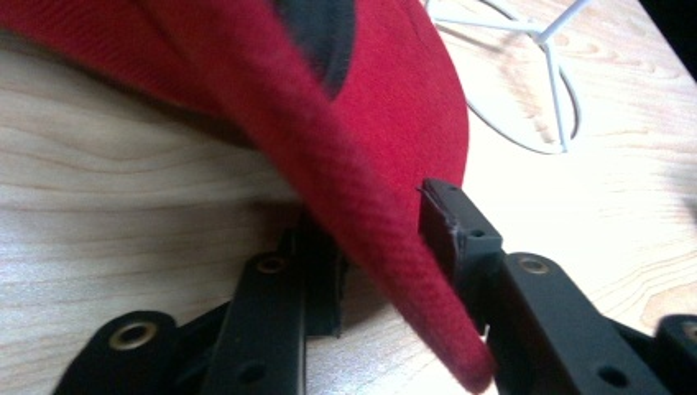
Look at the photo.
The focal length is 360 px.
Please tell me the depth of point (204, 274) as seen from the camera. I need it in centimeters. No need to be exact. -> 11 centimeters
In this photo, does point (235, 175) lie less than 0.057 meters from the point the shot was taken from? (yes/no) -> no
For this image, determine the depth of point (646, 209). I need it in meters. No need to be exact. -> 0.25 meters
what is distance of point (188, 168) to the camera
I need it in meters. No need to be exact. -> 0.11 meters
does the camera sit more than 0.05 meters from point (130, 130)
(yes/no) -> yes
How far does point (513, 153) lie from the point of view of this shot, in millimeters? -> 203 millimeters
